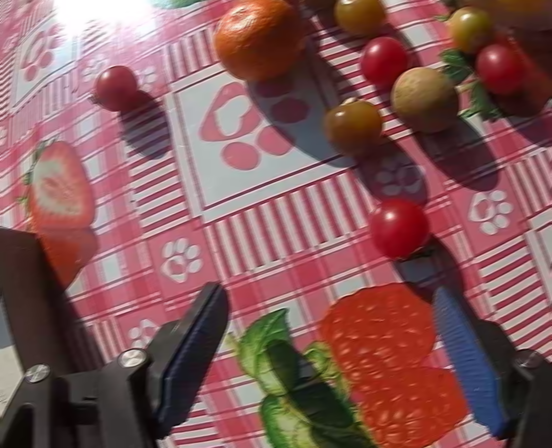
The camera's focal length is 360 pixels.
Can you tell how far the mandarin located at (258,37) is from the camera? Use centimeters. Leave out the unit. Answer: 12.2
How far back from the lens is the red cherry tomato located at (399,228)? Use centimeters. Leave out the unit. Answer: 11.6
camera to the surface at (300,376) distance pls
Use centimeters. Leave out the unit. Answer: 13.4
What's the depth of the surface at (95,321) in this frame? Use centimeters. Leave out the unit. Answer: 15.6
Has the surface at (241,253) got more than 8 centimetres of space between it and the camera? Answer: Yes
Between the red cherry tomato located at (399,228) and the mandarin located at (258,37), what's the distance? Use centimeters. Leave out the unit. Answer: 8.8
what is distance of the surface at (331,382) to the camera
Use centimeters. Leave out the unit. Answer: 13.1
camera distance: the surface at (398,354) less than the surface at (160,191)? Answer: Yes
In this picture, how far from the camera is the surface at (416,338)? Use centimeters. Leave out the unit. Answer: 12.7
